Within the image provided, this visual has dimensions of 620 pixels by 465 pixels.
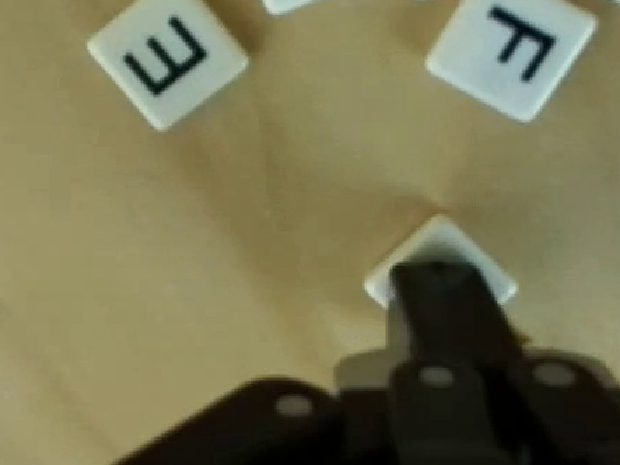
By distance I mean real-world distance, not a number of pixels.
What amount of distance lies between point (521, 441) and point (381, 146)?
59 mm

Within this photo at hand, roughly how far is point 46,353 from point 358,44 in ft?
0.260

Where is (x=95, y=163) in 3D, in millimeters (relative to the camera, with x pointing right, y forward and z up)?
(-36, 168, 12)

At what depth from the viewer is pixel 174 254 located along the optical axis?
175mm

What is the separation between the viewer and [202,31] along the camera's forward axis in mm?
154

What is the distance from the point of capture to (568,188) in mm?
168

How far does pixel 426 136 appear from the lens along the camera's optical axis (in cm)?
16.5

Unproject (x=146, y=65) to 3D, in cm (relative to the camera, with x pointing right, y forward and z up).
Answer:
(-2.5, 15.7, 2.6)

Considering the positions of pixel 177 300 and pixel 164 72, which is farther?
pixel 177 300

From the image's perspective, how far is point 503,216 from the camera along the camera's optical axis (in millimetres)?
170

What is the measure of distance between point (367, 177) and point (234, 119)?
0.93 inches

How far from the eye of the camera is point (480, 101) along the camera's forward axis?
0.162 m

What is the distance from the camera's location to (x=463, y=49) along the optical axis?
0.505 ft

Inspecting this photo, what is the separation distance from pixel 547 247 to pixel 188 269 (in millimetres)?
61

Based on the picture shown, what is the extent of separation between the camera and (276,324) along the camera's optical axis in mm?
180

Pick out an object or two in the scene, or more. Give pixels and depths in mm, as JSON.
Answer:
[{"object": "half-covered tile", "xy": [435, 240], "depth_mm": 171}]
